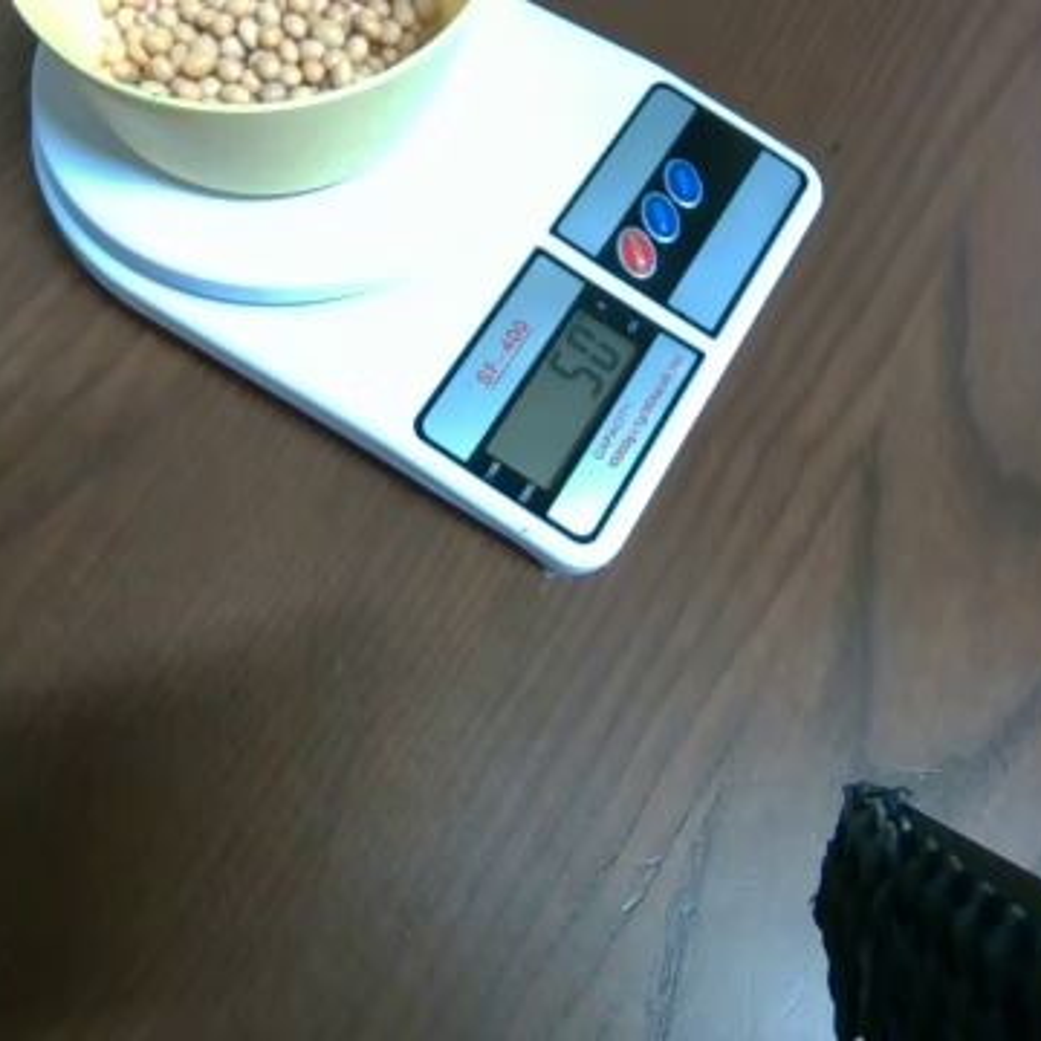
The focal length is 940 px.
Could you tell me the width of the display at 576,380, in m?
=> 0.020 metres
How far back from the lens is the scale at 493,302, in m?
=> 0.254 metres
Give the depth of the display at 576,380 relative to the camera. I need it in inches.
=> 9.9 inches
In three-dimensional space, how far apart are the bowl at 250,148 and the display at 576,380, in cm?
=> 10.1 centimetres
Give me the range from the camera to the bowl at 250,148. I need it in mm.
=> 216 millimetres
